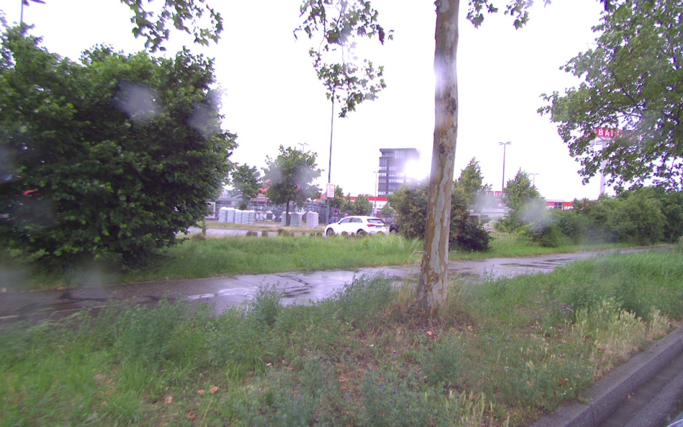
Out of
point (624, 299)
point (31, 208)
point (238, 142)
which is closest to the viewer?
point (624, 299)

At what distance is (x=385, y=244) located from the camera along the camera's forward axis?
1587cm

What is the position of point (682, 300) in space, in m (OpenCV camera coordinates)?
(5.98, 1.47, 7.16)

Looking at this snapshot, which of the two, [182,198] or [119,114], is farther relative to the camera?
[182,198]

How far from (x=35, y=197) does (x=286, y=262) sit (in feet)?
20.8

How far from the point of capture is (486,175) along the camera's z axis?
32824 mm

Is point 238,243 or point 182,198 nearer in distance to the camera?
point 182,198

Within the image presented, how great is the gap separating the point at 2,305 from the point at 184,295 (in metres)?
2.50

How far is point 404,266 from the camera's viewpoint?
5.39m

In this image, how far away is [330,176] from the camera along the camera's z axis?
3695 centimetres

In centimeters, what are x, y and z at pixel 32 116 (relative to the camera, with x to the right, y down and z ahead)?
(-590, -177, 801)

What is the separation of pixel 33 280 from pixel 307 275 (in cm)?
528

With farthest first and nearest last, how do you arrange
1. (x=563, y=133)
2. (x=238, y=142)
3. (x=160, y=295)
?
1. (x=238, y=142)
2. (x=563, y=133)
3. (x=160, y=295)

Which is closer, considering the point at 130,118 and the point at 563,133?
the point at 130,118

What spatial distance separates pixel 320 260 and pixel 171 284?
503 centimetres

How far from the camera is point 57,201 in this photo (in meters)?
9.25

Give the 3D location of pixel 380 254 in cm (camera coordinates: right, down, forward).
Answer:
(138, 141, 1487)

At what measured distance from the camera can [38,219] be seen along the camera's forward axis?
8.79 metres

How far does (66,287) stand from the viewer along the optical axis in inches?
298

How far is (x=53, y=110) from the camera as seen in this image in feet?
24.6

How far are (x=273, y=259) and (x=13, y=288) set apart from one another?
19.1ft

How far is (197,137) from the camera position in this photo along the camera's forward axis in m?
8.90

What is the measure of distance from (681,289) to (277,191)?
3163 cm
